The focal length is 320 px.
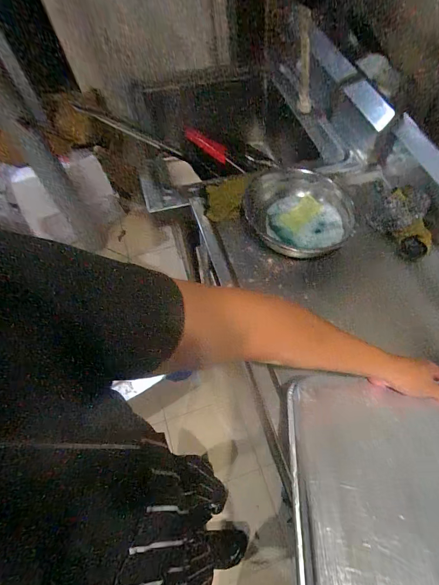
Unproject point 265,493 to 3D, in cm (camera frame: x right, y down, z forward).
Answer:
(17.4, 75.3, 106.6)

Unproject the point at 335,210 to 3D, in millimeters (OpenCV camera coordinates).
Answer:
(269, -183, 730)

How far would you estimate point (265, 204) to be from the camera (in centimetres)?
77.9

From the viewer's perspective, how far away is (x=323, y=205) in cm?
73.7

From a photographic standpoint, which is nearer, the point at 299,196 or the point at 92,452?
the point at 92,452

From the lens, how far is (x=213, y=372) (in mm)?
1282

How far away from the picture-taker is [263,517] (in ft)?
3.342

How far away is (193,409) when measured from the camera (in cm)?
126.9

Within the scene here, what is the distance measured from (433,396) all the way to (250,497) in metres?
0.946

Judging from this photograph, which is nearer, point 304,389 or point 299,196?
point 304,389

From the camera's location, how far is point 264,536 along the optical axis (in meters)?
0.977

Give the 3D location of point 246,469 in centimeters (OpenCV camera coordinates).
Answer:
(10.6, 68.8, 112.6)

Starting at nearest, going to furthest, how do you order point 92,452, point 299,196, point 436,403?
point 92,452
point 436,403
point 299,196

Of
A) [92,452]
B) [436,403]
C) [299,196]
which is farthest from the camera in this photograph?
[299,196]

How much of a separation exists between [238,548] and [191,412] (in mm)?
517

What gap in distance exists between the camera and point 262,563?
0.926 meters

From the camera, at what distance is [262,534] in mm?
982

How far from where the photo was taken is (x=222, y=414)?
1244 millimetres

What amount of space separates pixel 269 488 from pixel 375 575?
0.964 meters

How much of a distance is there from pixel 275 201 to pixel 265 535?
1.081 m

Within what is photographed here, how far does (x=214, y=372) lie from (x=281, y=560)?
2.321 feet

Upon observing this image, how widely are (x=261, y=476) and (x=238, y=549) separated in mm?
247
